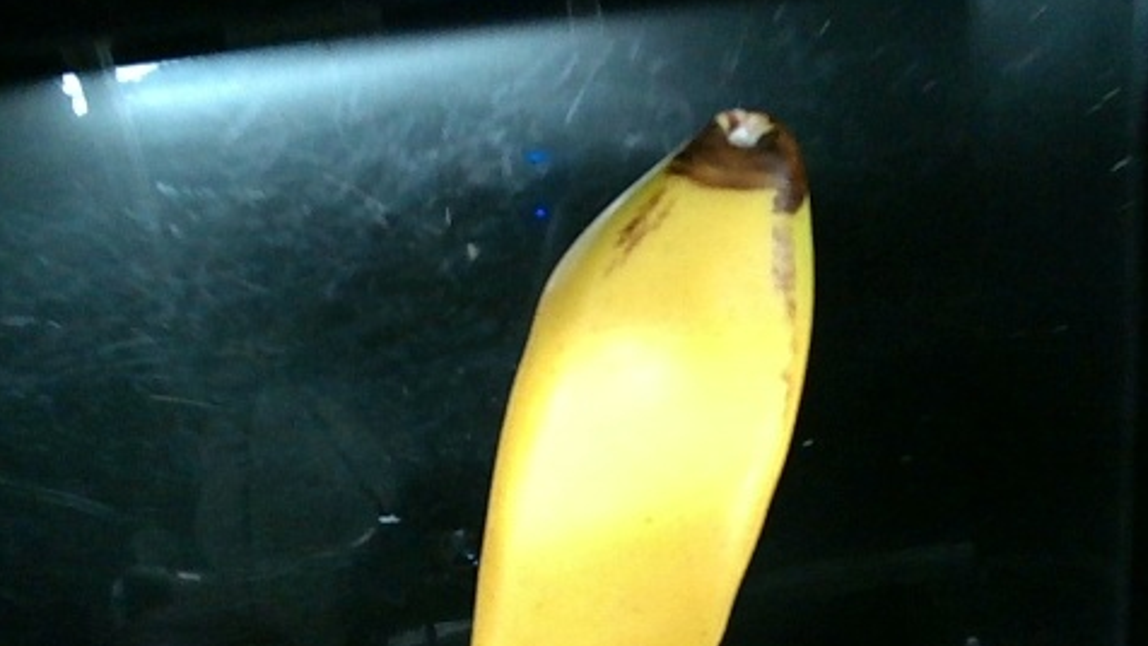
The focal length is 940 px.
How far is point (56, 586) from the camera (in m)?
0.194
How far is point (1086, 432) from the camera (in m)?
0.203
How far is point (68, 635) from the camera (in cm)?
19.8
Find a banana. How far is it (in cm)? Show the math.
Location: (649, 418)
Edge pixels: (488, 514), (741, 577)
Size in pixels = √((741 - 488)² + (577 - 514)²) = 261 px
Actual size ≈ 3.4 cm
Depth = focal length × actual size / size in pixels = 940 × 3.4 / 261 = 12.2 cm
